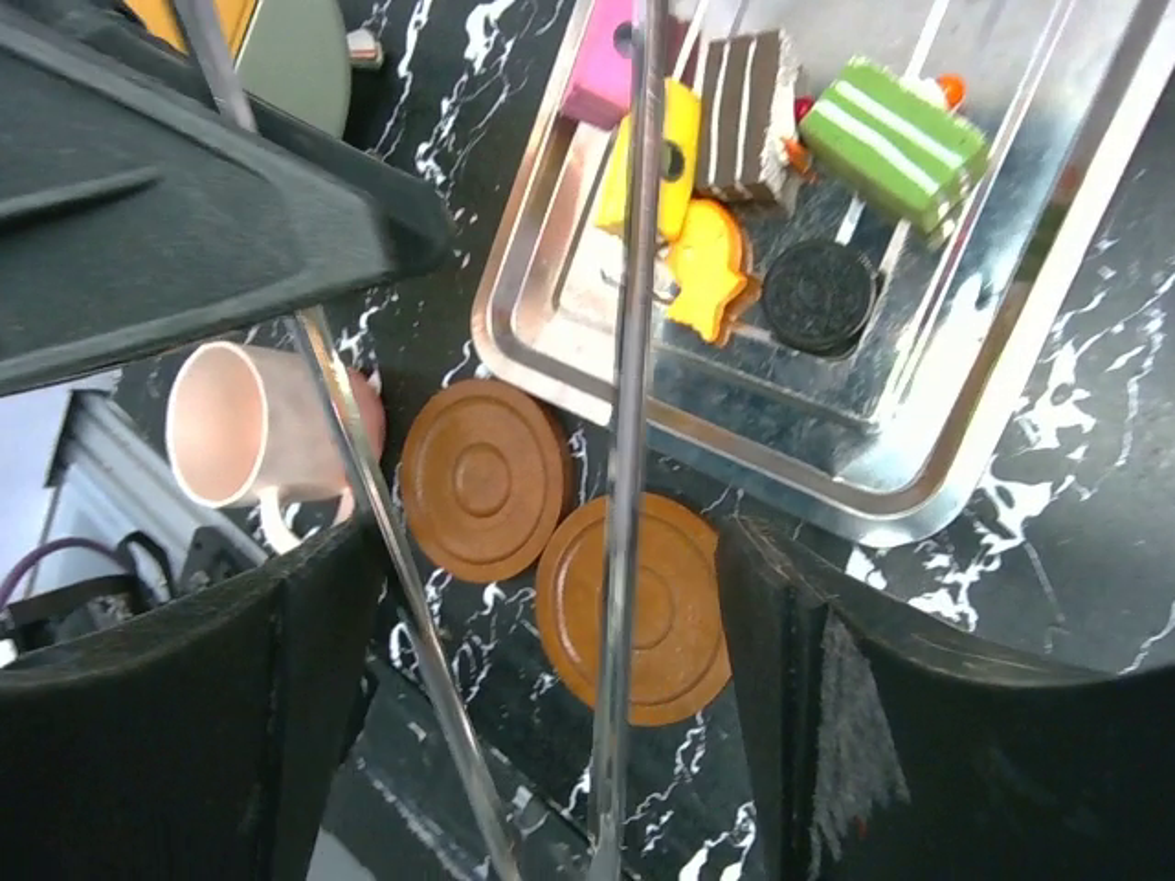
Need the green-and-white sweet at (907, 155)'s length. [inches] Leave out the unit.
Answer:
2.6
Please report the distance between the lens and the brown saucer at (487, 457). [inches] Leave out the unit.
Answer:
15.3
